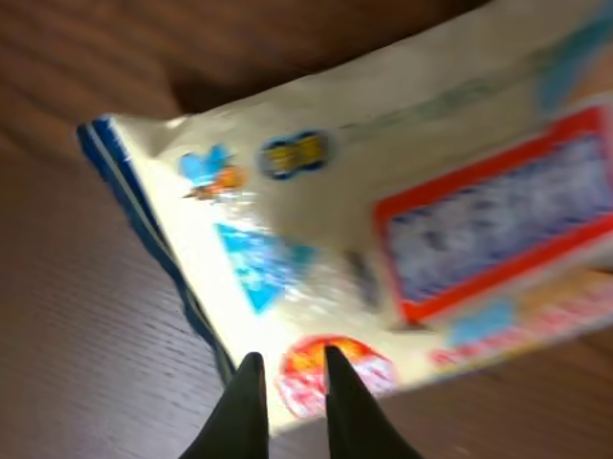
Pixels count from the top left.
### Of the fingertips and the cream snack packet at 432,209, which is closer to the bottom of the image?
the fingertips

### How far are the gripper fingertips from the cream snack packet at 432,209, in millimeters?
about 76 millimeters

